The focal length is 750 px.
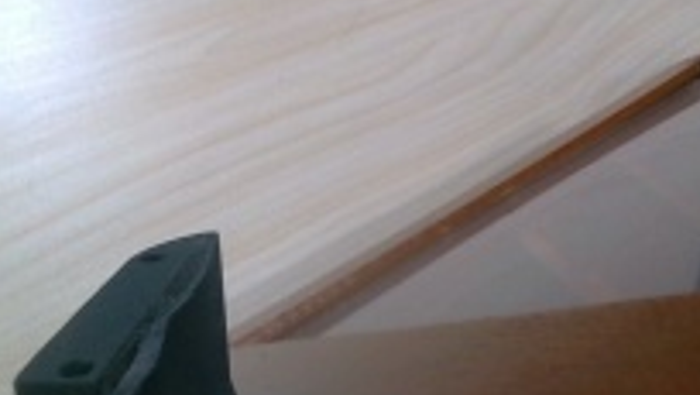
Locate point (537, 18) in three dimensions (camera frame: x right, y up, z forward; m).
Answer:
(0.108, 0.102, 0.426)

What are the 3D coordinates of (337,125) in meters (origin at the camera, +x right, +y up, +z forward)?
(-0.005, 0.031, 0.326)

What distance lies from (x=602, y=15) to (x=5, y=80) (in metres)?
0.327

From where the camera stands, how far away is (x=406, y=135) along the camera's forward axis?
331mm

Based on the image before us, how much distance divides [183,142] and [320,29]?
0.356ft

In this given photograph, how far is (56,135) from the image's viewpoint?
0.290 m

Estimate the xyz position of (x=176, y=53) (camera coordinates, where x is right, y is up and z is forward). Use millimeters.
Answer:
(-76, 64, 339)

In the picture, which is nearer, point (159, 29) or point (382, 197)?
point (382, 197)

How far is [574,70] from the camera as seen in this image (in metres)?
0.396

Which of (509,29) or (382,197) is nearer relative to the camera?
(382,197)

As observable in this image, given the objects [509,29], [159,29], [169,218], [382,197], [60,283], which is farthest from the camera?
[509,29]

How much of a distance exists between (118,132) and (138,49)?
5.4 cm

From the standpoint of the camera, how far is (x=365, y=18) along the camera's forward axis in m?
0.389

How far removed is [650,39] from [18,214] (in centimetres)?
35.5

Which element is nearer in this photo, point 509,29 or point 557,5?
point 509,29

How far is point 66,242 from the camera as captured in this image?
0.258 metres

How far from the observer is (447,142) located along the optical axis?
33.4 centimetres

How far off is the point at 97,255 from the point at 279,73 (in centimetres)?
12.7

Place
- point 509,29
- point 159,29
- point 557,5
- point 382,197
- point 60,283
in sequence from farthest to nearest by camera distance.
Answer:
point 557,5, point 509,29, point 159,29, point 382,197, point 60,283

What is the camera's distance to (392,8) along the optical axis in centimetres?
40.2

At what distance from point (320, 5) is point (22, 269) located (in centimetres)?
20.8

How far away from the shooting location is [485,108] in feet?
1.172

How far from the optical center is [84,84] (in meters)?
0.313
